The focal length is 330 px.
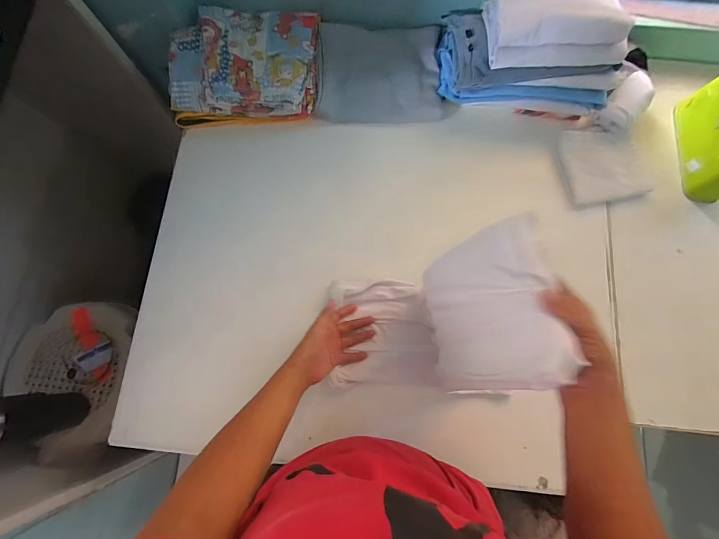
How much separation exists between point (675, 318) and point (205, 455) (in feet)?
2.63

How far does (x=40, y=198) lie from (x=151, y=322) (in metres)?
0.52

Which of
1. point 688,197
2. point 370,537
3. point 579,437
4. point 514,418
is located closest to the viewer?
point 370,537

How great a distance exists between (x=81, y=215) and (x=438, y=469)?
1054 mm

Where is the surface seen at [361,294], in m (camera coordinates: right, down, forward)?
(0.003, 0.042, 0.557)

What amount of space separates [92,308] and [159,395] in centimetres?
32.0

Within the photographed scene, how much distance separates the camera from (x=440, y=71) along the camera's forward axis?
61.6 centimetres

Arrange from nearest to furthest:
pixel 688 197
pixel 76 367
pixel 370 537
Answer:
pixel 370 537 < pixel 688 197 < pixel 76 367

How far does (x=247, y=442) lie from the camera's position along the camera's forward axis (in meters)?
0.35

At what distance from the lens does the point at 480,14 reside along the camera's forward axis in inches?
23.02

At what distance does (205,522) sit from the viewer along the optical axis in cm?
28.4

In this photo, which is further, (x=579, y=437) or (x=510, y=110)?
(x=510, y=110)

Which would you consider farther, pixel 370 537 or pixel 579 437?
pixel 579 437

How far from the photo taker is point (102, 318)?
73.8 cm

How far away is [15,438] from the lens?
0.65 meters

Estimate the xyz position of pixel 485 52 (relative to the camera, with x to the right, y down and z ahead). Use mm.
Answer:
(212, -364, 561)

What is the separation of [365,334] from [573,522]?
0.32 metres

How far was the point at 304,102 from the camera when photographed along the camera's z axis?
609 mm

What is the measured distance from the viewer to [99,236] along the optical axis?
3.137 ft

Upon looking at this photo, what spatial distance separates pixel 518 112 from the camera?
2.069ft

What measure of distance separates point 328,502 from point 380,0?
770 mm

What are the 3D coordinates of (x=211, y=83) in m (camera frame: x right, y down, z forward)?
(-0.257, -0.322, 0.580)

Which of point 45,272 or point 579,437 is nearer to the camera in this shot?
point 579,437
